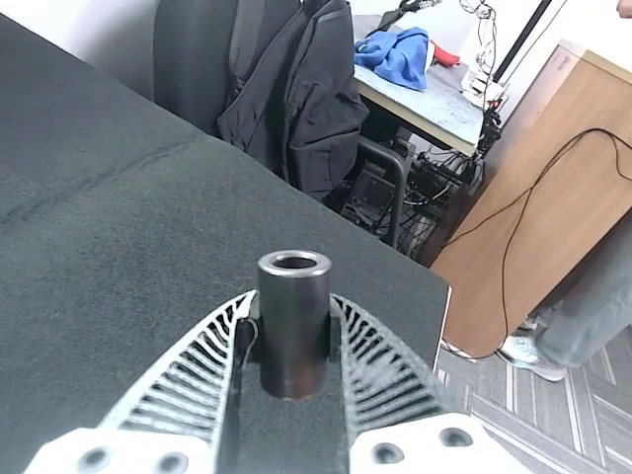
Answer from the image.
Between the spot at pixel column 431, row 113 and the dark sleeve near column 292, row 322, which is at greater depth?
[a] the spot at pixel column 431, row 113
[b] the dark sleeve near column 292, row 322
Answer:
[a]
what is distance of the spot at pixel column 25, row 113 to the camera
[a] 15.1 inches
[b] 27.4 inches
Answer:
[a]
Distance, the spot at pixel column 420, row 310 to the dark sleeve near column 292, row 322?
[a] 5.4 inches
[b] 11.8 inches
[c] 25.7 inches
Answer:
[b]
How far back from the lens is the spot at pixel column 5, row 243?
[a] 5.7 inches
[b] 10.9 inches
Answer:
[b]
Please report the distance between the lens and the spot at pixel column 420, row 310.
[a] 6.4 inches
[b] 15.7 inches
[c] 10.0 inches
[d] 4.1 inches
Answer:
[b]
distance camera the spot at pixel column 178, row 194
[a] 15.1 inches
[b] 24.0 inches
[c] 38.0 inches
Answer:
[a]
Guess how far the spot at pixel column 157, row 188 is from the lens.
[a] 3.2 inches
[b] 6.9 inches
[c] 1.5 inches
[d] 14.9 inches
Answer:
[d]
